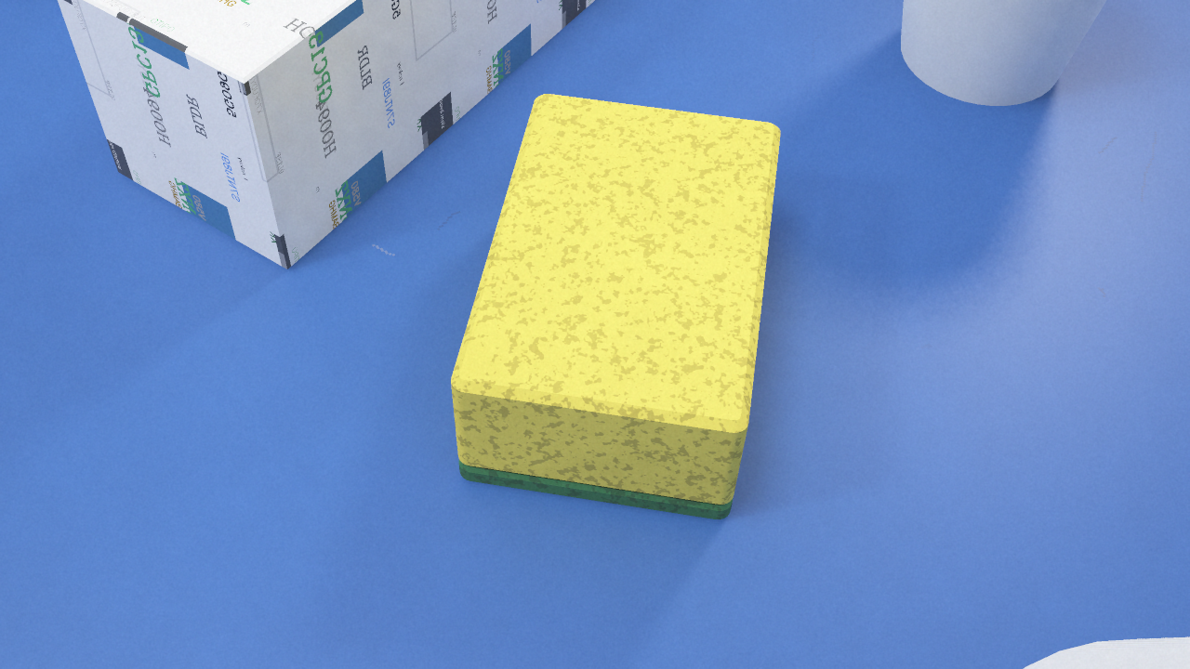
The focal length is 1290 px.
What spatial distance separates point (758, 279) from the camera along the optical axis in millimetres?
314

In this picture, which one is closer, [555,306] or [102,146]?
[555,306]

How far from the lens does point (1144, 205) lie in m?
0.391

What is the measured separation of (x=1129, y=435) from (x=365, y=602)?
200mm

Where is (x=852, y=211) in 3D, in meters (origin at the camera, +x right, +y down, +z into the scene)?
(0.077, -0.037, 0.386)

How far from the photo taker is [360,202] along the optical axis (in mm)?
380

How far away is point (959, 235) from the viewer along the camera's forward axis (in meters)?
0.381

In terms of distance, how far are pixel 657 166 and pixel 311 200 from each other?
9.8 cm

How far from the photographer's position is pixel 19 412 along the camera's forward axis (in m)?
0.332

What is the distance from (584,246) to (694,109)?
11.3 centimetres

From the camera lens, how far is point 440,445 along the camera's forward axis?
32.9cm

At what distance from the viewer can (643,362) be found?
0.296 metres

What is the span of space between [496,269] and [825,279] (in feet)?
0.346

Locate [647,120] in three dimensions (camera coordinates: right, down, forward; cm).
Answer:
(1.4, -5.8, 35.0)

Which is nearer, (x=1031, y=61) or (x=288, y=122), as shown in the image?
(x=288, y=122)

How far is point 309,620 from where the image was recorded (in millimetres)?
297

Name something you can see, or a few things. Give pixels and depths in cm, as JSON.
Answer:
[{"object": "sponge", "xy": [620, 308], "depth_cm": 30.7}]

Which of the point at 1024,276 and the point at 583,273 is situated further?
the point at 1024,276
